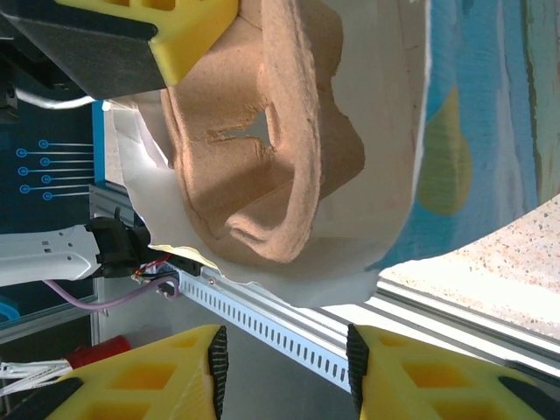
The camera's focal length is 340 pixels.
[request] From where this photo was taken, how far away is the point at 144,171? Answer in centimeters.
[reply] 16.0 cm
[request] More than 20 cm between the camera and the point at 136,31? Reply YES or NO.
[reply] NO
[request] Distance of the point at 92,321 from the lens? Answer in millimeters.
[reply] 882 mm
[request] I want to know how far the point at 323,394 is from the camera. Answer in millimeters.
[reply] 431 mm
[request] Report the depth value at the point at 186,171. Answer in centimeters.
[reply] 15.4 cm
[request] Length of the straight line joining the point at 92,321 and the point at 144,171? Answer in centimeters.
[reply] 89.1 cm
